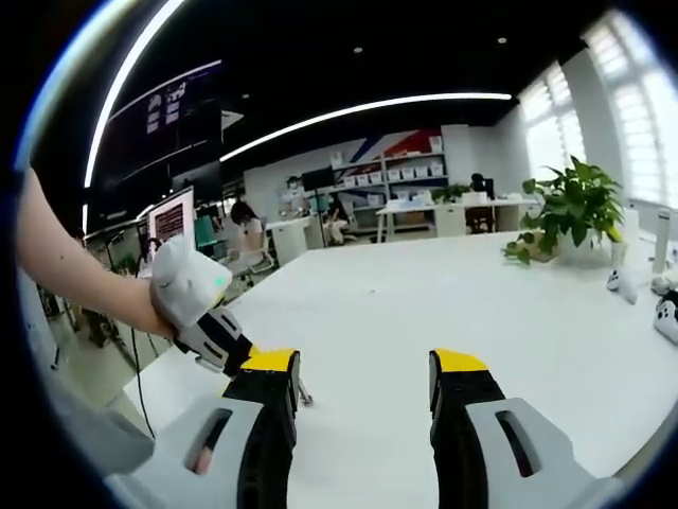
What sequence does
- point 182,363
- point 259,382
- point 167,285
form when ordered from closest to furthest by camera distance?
1. point 259,382
2. point 167,285
3. point 182,363

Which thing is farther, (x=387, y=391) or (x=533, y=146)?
(x=533, y=146)

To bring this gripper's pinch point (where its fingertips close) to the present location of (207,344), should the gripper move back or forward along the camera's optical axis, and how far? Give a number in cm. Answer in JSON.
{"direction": "forward", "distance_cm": 6.7}

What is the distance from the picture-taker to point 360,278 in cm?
75.4

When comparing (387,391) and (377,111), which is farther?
(377,111)

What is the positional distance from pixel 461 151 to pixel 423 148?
3.215ft

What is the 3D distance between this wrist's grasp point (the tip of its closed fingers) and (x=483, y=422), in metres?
0.086

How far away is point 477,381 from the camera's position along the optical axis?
73 mm

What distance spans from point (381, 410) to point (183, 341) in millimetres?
260

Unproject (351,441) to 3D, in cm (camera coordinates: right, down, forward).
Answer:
(-0.8, 23.2, 20.3)

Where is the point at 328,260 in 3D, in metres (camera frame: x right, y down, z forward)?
(-0.134, 0.034, 1.043)

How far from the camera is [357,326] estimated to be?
473mm

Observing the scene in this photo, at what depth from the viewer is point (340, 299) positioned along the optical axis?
0.618 metres

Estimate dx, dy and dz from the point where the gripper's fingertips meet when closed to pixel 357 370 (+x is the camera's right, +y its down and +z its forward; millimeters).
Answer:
(-12, 140, 209)

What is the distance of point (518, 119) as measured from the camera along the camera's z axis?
3029mm

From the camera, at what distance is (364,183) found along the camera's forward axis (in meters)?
5.660

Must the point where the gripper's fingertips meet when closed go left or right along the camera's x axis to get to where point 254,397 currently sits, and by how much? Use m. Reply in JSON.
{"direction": "left", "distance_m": 0.049}

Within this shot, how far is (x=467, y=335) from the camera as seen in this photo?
36.7 cm

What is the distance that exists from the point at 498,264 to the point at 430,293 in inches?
12.02

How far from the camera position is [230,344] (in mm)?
225

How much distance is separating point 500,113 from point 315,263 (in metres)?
5.604

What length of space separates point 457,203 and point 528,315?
10.229 feet

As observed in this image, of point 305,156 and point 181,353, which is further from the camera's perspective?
point 305,156

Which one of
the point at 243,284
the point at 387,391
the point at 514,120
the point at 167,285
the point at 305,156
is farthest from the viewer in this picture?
the point at 305,156

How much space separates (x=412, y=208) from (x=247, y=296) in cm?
290.3

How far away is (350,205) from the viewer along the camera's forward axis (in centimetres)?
580.9

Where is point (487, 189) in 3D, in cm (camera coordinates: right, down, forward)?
(211.6, -103.9, 311.2)
